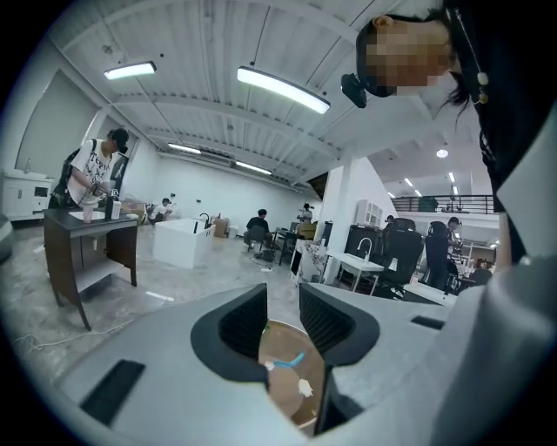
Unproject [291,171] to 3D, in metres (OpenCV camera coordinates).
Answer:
(0.343, -1.526, 3.867)

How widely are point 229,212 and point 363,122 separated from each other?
4.400 metres

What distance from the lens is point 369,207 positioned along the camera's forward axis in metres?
3.085

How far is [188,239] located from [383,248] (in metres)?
2.660

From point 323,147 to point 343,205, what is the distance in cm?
124.0

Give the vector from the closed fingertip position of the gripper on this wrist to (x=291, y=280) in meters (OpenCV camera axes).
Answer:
(0.194, 1.020, 2.135)

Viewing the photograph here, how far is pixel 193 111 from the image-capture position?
6.310ft

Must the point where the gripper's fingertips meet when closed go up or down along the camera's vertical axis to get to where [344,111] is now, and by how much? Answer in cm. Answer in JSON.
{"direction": "up", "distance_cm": 164.1}

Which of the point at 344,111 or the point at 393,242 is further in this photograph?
the point at 344,111

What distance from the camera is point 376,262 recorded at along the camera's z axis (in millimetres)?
1652

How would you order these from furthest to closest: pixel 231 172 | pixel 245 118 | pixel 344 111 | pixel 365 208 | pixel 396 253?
pixel 231 172 → pixel 365 208 → pixel 245 118 → pixel 344 111 → pixel 396 253

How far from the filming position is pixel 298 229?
10.811 ft

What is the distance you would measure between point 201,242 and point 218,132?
2639mm

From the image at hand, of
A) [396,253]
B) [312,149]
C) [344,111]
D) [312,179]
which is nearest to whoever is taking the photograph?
[396,253]

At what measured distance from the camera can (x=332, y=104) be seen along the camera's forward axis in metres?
1.401

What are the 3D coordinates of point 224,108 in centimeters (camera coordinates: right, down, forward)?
(-93.9, -192.4, 173.6)

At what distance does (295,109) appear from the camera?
168.9cm

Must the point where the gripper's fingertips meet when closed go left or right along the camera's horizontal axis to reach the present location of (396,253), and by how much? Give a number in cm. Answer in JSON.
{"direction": "right", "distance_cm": 139.0}

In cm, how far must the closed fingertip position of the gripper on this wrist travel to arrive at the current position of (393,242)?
183.7

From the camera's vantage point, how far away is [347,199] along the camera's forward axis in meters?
2.094

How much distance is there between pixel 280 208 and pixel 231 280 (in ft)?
11.608

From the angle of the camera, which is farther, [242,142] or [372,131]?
[242,142]

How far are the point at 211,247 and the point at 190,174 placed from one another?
301.3 cm

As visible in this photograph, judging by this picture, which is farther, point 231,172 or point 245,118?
point 231,172

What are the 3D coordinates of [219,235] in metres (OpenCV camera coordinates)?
(-1.982, 0.489, 4.081)

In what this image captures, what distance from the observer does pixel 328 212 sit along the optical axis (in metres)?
2.941

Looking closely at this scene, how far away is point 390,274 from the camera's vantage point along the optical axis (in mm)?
1232
